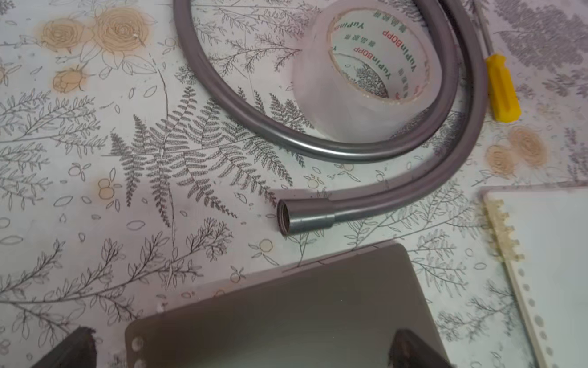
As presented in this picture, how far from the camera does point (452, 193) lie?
25.6cm

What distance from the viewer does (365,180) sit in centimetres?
23.5

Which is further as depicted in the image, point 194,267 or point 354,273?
point 354,273

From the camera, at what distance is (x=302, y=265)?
0.20 meters

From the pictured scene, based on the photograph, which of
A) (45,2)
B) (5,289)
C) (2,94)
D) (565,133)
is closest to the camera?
(5,289)

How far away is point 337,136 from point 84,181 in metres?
0.18

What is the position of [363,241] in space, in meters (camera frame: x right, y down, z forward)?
(0.046, 0.037, 0.219)

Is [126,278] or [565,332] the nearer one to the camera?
[126,278]

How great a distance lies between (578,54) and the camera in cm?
36.8

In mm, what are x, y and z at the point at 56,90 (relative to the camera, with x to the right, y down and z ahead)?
(-161, -59, 178)

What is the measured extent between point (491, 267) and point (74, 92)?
319mm

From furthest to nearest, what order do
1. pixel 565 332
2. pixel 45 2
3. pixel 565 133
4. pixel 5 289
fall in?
1. pixel 565 133
2. pixel 565 332
3. pixel 45 2
4. pixel 5 289

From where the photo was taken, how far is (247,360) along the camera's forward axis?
0.17 metres

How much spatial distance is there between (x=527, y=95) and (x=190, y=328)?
356 millimetres

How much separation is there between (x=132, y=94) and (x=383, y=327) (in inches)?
8.66

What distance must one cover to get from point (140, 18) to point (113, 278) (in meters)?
0.18

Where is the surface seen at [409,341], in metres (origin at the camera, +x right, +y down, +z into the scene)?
(0.032, 0.041, 0.093)

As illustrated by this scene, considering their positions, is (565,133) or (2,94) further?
(565,133)

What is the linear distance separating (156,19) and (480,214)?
0.29 m

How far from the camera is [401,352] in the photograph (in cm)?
9.5

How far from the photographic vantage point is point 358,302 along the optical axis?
196 mm

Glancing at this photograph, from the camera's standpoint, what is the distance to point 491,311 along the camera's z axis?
23.3 centimetres

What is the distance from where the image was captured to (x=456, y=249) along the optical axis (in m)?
0.24
